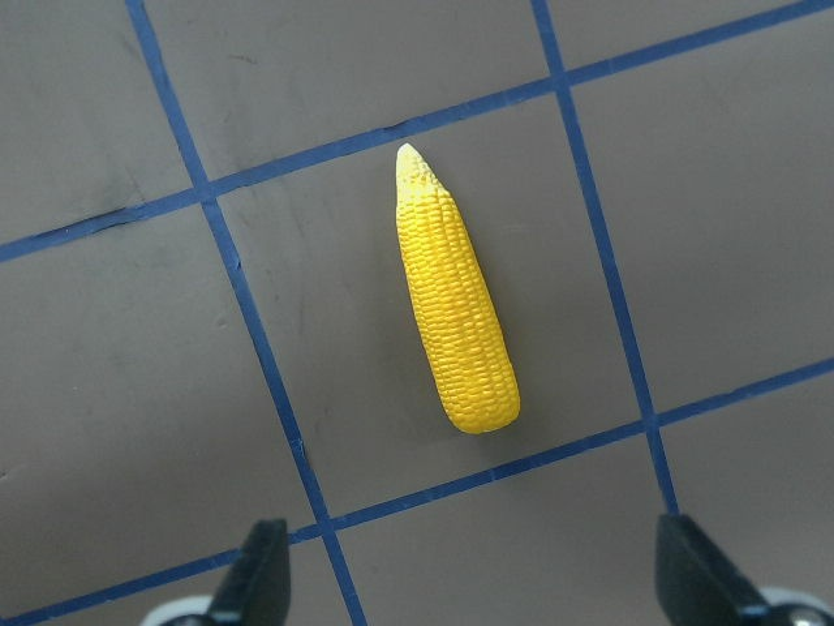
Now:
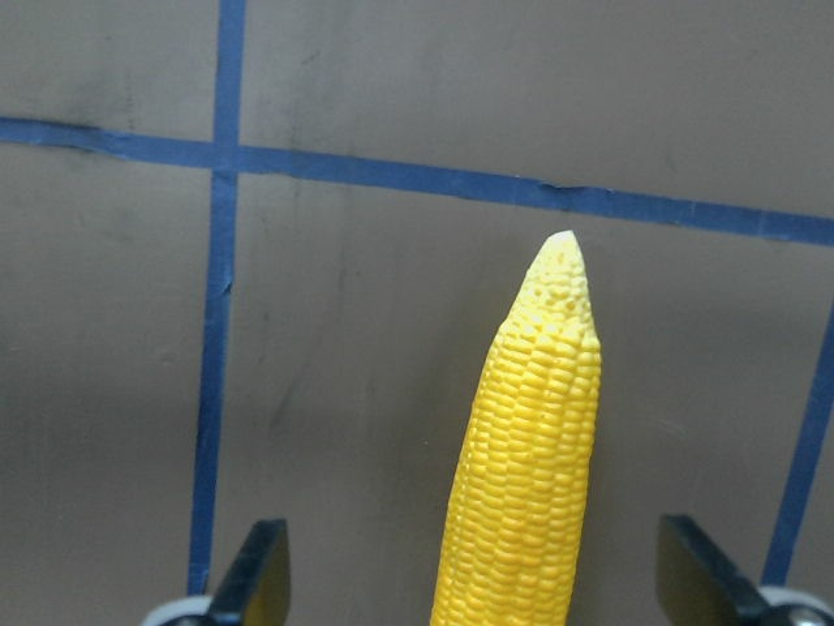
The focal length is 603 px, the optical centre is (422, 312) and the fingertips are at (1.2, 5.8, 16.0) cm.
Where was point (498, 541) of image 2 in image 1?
[444, 313]
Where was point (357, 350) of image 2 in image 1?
[328, 266]
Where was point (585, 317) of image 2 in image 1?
[434, 182]
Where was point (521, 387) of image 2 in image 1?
[418, 229]
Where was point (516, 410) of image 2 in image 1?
[421, 242]
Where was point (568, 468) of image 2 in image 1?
[461, 259]
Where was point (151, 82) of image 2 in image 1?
[144, 169]
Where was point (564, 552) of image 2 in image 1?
[481, 304]
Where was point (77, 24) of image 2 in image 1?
[87, 155]
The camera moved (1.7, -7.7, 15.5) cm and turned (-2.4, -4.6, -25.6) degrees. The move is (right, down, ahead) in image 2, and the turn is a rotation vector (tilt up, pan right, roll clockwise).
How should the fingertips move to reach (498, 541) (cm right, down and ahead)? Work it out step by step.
In image 1: (444, 313)
Lens distortion: small
Without the rotation = (444, 313) rotated by (2.4, 4.6, 25.6) degrees = (494, 309)
Parallax in y = 309 - 541 = -232 px
Pixels from centre = 309 - 312 = -3 px
Depth = (focal length × move down - pixels from centre × move ahead) / parallax = (603 × (-7.7) - (-3) × 15.5) / (-232) = (-4643.1 - (-46.5)) / (-232) = -4596.6 / (-232) = 19.8 cm
Right of the camera = (x - centre x) × depth / focal length = (498 - 422) × 19.8 / 603 = 2.5 cm
Down from the camera = (y - centre y) × depth / focal length = (541 - 312) × 19.8 / 603 = 7.5 cm
From the fingertips = (right, down, depth) - fingertips = (2.5, 7.5, 19.8) - (1.2, 5.8, 16.0) = (1.3, 1.7, 3.8) cm
If I closed now, would that point be between the fingertips? no
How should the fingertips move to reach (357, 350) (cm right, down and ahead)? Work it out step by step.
In image 1: (328, 266)
Lens distortion: small
Without the rotation = (328, 266) rotated by (2.4, 4.6, 25.6) degrees = (410, 216)
Parallax in y = 216 - 350 = -134 px
Pixels from centre = 216 - 312 = -96 px
Depth = (focal length × move down - pixels from centre × move ahead) / parallax = (603 × (-7.7) - (-96) × 15.5) / (-134) = (-4643.1 - (-1488)) / (-134) = -3155.1 / (-134) = 23.5 cm
Right of the camera = (x - centre x) × depth / focal length = (357 - 422) × 23.5 / 603 = -2.5 cm
Down from the camera = (y - centre y) × depth / focal length = (350 - 312) × 23.5 / 603 = 1.5 cm
From the fingertips = (right, down, depth) - fingertips = (-2.5, 1.5, 23.5) - (1.2, 5.8, 16.0) = (-3.7, -4.3, 7.5) cm
If I closed now, would that point be between the fingertips? no
